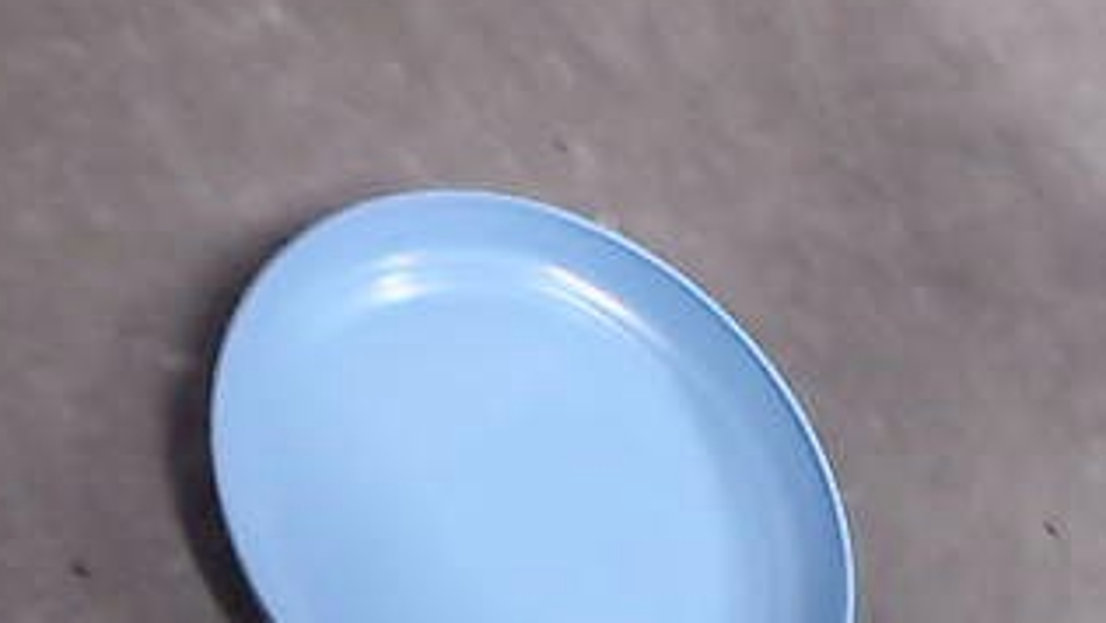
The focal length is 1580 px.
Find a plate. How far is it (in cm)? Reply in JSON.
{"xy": [502, 439], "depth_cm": 47.1}
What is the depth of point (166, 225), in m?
0.462
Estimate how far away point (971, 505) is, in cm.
56.5
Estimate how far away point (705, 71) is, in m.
0.637
